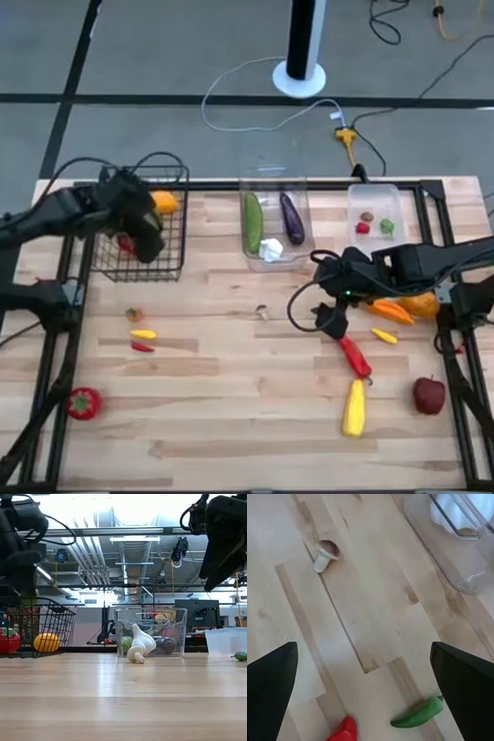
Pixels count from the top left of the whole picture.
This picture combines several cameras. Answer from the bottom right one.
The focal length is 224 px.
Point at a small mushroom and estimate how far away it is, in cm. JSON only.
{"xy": [327, 554], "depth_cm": 23.5}
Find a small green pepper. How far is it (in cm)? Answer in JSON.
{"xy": [422, 710], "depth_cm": 21.1}
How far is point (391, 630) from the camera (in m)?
0.237
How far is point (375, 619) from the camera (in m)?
0.241
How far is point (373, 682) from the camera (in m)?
0.229
